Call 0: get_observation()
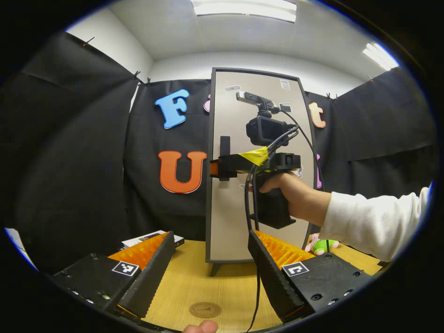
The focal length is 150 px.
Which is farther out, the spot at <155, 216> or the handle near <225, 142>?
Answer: spot at <155, 216>
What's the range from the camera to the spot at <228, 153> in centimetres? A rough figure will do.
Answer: 44
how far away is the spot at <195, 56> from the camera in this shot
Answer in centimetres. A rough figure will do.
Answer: 135
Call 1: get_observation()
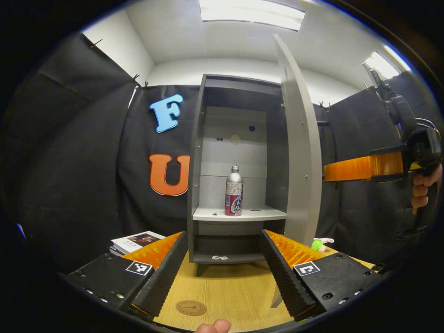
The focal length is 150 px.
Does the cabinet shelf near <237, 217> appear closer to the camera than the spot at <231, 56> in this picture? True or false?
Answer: True.
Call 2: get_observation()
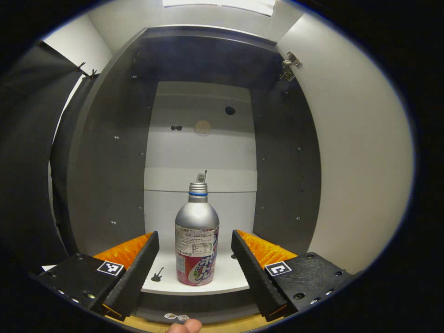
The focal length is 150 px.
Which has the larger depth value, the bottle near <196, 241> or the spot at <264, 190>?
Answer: spot at <264, 190>
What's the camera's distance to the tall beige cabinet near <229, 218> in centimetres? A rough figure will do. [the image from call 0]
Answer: 44
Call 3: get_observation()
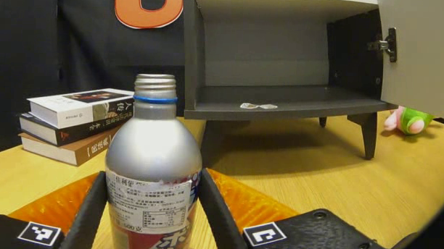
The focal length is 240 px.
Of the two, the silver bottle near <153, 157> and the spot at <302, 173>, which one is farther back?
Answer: spot at <302, 173>
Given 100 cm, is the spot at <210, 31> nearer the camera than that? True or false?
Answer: True.
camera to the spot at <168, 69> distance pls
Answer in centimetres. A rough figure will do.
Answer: 72
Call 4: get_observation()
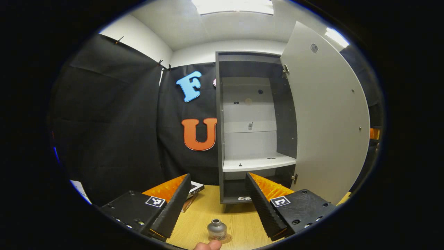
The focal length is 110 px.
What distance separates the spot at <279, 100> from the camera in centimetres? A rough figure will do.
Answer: 58
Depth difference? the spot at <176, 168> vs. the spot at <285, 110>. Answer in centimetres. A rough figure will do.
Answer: 33
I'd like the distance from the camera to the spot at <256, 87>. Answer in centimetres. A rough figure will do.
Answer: 68
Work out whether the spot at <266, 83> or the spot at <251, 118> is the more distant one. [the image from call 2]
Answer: spot at <251, 118>
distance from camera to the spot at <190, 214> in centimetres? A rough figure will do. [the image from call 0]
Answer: 83
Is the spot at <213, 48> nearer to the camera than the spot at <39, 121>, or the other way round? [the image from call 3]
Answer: spot at <39, 121>
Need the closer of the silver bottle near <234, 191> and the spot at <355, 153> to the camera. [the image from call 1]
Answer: silver bottle near <234, 191>
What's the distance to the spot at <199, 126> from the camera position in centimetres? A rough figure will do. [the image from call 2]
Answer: 42
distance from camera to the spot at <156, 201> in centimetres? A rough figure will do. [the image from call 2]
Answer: 36
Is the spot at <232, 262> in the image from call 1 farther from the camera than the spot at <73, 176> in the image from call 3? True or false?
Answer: True.
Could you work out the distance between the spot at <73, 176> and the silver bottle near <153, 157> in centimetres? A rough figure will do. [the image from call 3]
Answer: 33
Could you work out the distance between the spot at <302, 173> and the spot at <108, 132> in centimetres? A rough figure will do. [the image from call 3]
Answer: 42
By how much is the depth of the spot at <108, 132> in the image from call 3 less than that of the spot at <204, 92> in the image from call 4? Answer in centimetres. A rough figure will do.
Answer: 46
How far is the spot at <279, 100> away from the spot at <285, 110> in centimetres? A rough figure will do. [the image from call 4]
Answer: 10
